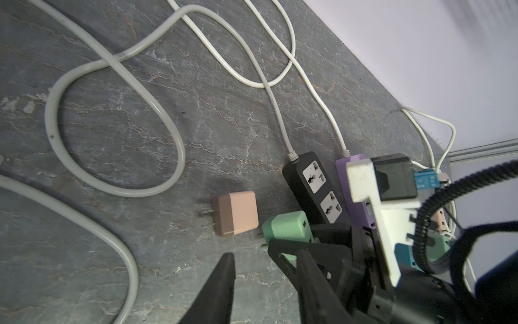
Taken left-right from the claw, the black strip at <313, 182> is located 3.0 in to the right.
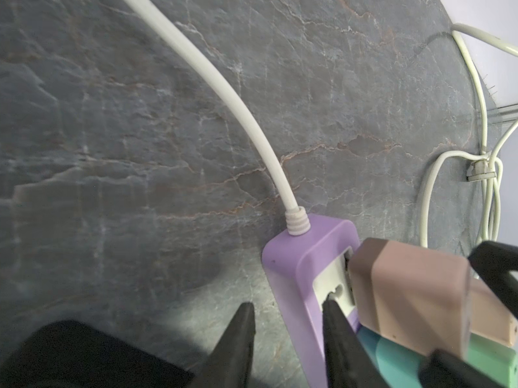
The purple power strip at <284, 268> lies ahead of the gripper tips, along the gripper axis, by 0.8 in.
